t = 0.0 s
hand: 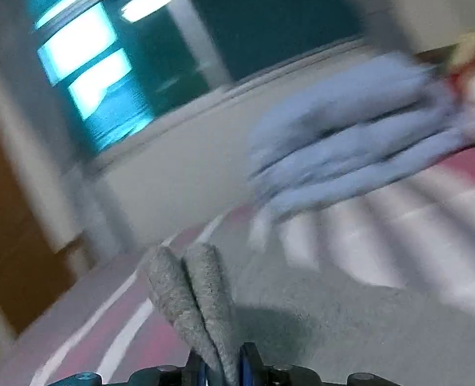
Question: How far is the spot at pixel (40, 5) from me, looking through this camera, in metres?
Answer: 1.80 metres

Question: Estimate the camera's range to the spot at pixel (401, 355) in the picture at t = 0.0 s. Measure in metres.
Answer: 0.28 metres

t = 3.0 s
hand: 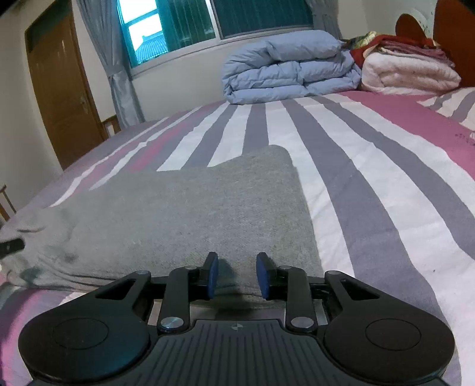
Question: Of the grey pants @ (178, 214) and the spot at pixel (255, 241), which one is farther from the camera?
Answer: The grey pants @ (178, 214)

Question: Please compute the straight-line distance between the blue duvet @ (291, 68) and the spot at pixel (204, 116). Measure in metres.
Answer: 0.37 metres

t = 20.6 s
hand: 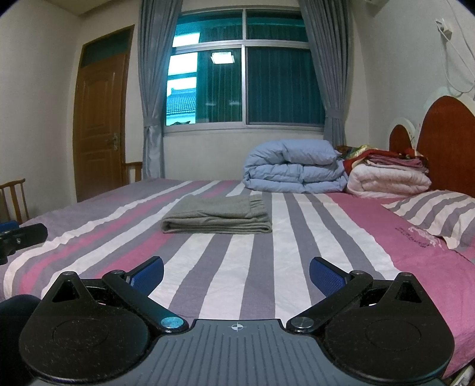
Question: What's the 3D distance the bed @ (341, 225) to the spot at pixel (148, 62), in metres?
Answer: 2.18 metres

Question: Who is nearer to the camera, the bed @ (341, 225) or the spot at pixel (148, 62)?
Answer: The bed @ (341, 225)

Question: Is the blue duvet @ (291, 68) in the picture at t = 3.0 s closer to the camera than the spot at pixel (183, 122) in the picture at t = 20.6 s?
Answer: Yes

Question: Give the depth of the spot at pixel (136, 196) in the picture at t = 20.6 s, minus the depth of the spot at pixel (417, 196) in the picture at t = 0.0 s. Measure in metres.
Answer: 0.42 metres

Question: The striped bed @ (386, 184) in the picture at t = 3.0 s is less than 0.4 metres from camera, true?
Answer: Yes

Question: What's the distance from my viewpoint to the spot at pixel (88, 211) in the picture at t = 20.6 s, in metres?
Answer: 0.76 metres

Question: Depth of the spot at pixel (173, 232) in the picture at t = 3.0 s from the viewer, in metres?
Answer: 0.17 metres

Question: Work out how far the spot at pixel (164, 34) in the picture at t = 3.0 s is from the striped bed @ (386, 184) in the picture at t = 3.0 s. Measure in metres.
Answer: 1.94 metres

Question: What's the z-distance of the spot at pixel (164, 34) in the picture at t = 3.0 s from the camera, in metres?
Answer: 1.34 metres

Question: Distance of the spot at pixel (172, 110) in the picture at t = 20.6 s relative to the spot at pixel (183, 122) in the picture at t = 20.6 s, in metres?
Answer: 0.18 metres

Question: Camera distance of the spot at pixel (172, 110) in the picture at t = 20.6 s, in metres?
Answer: 2.01 metres

